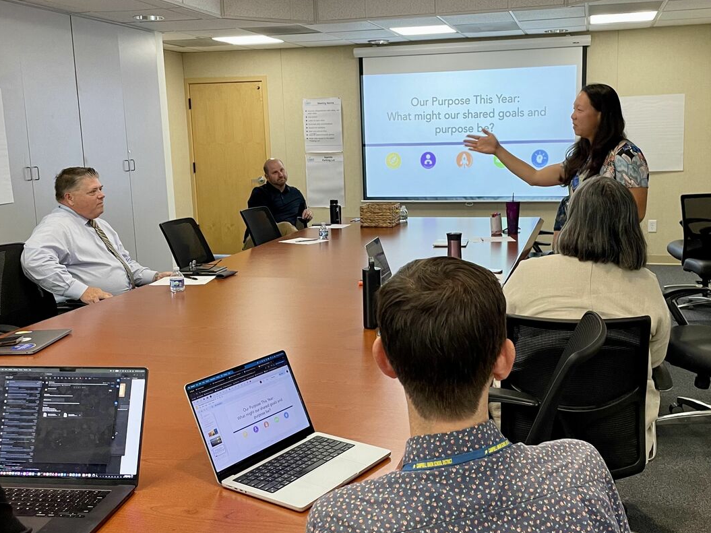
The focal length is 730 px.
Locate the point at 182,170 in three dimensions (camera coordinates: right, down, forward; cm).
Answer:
(-204, -114, 881)

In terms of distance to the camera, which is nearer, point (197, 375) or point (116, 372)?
point (116, 372)

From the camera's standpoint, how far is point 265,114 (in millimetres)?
8570

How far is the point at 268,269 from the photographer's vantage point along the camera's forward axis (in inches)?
157

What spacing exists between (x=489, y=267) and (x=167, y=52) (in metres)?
6.10

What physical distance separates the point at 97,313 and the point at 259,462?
176 cm

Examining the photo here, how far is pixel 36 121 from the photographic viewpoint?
5.50 m

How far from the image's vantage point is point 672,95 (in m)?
7.33

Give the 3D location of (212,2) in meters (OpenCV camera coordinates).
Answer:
(-1.20, -2.23, 6.25)

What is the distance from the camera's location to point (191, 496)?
1.50 m

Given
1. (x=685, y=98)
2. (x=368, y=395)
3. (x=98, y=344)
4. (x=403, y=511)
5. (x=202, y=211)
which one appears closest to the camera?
(x=403, y=511)

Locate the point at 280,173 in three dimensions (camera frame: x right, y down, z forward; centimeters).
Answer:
(-67, -84, 662)

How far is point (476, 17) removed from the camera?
6447 millimetres

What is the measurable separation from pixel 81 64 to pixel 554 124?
465 centimetres

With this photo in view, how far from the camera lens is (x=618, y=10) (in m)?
6.14

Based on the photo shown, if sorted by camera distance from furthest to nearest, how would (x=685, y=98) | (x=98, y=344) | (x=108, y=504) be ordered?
1. (x=685, y=98)
2. (x=98, y=344)
3. (x=108, y=504)

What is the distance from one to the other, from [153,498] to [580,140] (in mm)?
2758

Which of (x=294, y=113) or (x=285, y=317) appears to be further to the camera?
(x=294, y=113)

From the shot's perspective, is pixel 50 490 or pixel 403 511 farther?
pixel 50 490

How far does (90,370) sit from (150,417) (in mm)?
372

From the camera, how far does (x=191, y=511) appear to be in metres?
1.44

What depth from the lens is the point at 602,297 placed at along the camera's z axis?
7.24ft

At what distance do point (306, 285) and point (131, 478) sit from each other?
1.98m
